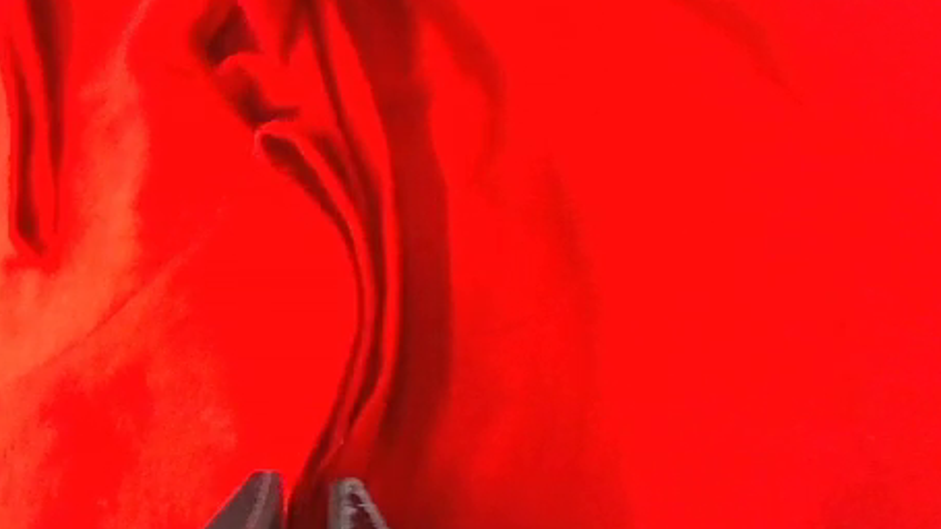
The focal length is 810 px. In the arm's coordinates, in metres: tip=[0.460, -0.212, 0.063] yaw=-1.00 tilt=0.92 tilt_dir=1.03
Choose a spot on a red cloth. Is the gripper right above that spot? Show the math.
Red cloth: at (547, 197)
Spot straight below the gripper: (388, 464)
Error right in the image ≈ 0.033 m
Error up in the image ≈ 0.057 m
Image right, in the arm's axes = (cos(yaw), sin(yaw)) = (cos(-1.00), sin(-1.00)) = (0.540, -0.841)
Image up, in the arm's axes = (-sin(yaw), cos(yaw)) = (0.841, 0.540)
Move = error right · image right + error up · image up = 0.033 · (0.540, -0.841) + 0.057 · (0.841, 0.540) = (0.066, 0.003) m
New position = tip + move = (0.460, -0.212) + (0.066, 0.003) = (0.526, -0.209) m
Distance to move = √(0.066² + 0.003²) = 0.066 m
Lined up (within 0.02 m)? 0.066 ≥ 0.02, so no
